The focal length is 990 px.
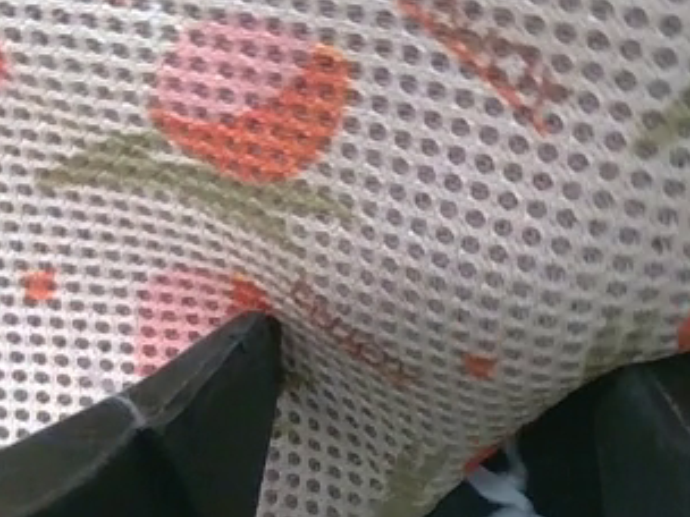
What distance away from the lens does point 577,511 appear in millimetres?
162

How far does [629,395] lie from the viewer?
0.384ft

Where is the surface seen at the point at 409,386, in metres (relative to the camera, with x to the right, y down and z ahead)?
(0.009, 0.018, 0.138)

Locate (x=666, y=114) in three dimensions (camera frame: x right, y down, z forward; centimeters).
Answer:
(3.7, -1.6, 10.8)

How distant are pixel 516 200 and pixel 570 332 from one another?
0.019 meters

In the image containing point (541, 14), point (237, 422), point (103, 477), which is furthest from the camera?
point (237, 422)

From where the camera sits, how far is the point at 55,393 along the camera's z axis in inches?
6.36

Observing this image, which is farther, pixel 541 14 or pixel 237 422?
pixel 237 422

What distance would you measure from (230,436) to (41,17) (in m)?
0.059

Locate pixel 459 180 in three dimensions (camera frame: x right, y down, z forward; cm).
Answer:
(1.4, -1.0, 12.2)

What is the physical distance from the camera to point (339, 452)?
151 millimetres

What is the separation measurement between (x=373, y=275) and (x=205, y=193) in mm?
27

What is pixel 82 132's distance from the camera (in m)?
0.141

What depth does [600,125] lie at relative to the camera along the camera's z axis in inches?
4.36

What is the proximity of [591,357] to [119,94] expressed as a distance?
71mm

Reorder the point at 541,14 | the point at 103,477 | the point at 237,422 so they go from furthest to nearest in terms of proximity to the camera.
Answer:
the point at 237,422, the point at 541,14, the point at 103,477

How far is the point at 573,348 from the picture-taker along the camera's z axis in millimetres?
126

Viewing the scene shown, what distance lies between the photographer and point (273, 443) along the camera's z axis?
0.155 meters

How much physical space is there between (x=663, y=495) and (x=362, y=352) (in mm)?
53

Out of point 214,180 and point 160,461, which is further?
point 214,180

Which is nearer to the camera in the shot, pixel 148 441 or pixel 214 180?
pixel 148 441

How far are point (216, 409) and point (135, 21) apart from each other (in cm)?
5.0

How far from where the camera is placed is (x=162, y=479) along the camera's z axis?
0.101 m
